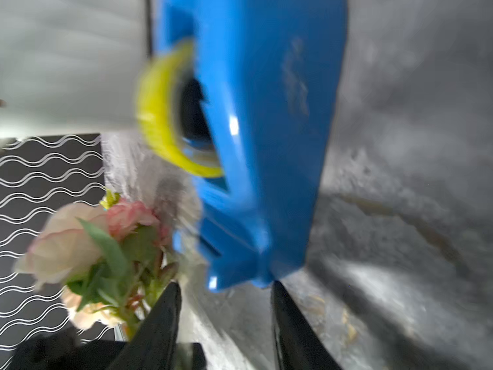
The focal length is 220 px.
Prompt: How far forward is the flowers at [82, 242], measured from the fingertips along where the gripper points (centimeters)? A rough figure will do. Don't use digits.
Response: Seven centimetres.

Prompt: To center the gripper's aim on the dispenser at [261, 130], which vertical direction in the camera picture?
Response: Up.

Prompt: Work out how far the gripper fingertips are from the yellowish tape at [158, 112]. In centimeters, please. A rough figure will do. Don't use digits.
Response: Eight centimetres.

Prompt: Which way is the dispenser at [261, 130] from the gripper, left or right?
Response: Right.

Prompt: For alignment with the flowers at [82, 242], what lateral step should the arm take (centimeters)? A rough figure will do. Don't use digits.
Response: Eleven centimetres to the left.

